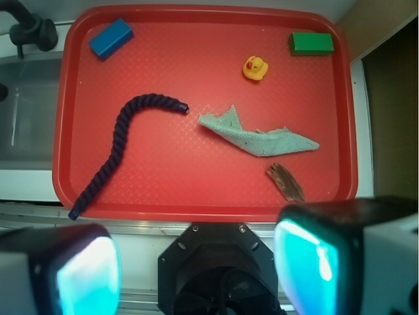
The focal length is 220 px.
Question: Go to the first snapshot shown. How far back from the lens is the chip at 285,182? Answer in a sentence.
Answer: The distance between the lens and the chip at 285,182 is 28.9 centimetres.

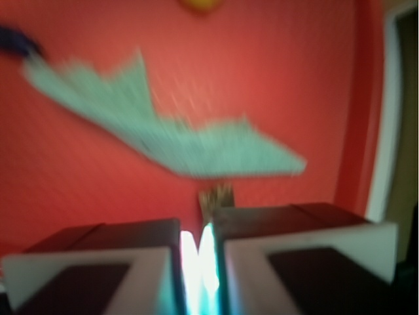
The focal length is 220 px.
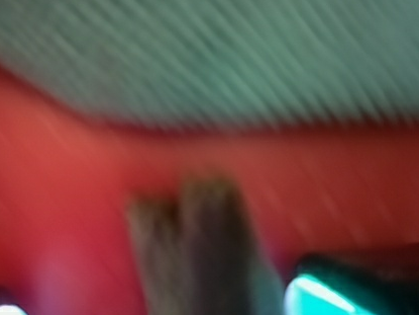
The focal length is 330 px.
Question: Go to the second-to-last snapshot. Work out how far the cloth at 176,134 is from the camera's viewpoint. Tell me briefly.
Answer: The depth of the cloth at 176,134 is 12.9 centimetres.

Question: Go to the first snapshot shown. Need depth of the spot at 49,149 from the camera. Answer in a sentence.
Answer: Relative to the camera, the spot at 49,149 sits at a depth of 30.6 centimetres.

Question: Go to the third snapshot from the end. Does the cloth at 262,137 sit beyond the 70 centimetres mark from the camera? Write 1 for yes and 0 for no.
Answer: 0

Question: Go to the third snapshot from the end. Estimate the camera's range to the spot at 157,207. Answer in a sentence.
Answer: Along the camera's viewing axis, the spot at 157,207 is 28.7 centimetres out.

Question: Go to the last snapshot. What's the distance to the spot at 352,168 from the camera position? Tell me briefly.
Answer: The depth at the spot at 352,168 is 7.5 centimetres.

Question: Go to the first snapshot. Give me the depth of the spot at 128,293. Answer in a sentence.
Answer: The camera is separated from the spot at 128,293 by 28.8 centimetres.

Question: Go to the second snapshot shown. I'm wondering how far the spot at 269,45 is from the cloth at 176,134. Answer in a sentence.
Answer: The cloth at 176,134 and the spot at 269,45 are 8.3 centimetres apart.

